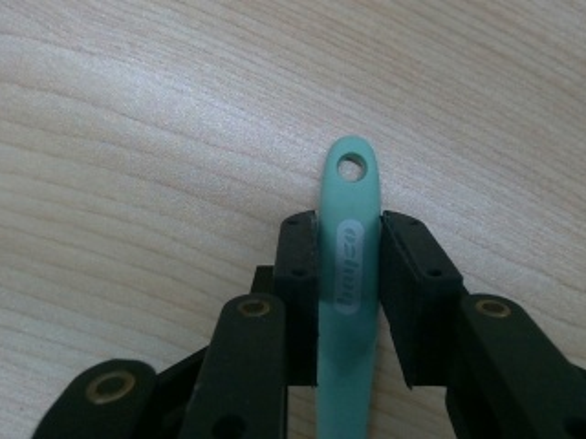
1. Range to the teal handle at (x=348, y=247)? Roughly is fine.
9 cm
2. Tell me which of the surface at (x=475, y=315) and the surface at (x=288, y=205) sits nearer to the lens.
The surface at (x=475, y=315)
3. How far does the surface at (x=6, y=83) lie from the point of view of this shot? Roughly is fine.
11 cm
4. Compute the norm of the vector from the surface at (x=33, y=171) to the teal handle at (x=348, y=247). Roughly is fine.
9 cm
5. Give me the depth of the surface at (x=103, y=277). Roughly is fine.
11 cm
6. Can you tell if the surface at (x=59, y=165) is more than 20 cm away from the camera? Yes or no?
No
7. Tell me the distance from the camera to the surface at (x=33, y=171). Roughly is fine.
11 cm
